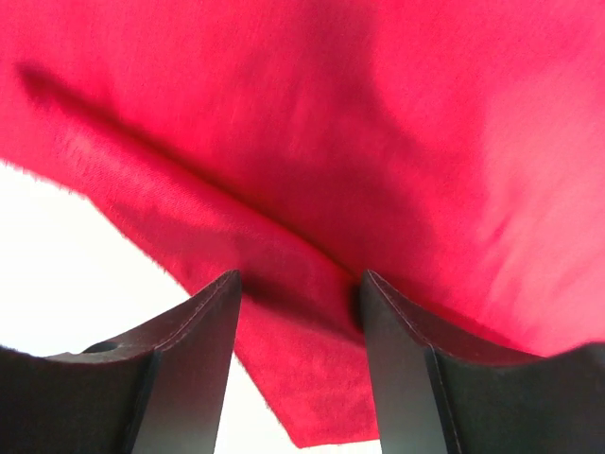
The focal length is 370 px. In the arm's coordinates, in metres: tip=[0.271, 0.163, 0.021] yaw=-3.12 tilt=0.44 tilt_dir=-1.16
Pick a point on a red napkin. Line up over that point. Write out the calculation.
Red napkin: at (301, 144)
Where the gripper would land: (299, 278)
Gap right in the image ≈ 0.000 m
Gap up in the image ≈ 0.053 m
Image right, in the arm's axes = (cos(yaw), sin(yaw)) = (cos(-3.12), sin(-3.12)) = (-1.000, -0.022)
Image up, in the arm's axes = (-sin(yaw), cos(yaw)) = (0.022, -1.000)
Move = gap right × image right + gap up × image up = 0.000 × (-1.000, -0.022) + 0.053 × (0.022, -1.000) = (0.001, -0.053) m
Target = tip + move = (0.271, 0.163) + (0.001, -0.053) = (0.272, 0.110) m
Length of the move = √(0.001² + (-0.053)²) = 0.053 m
Lined up already (within 0.02 m)? 0.053 ≥ 0.02, so no
